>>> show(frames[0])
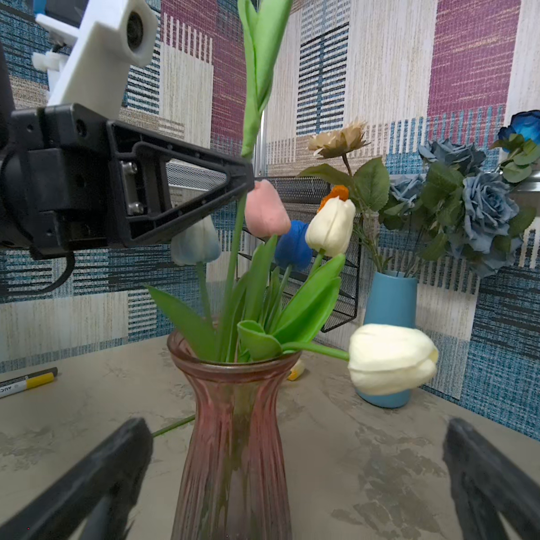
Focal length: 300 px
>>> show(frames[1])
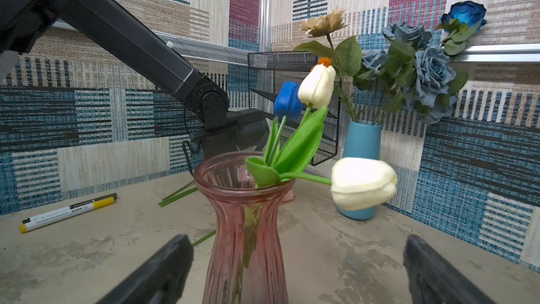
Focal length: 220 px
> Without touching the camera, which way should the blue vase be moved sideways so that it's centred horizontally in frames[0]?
left
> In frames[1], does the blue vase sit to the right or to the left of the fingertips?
right
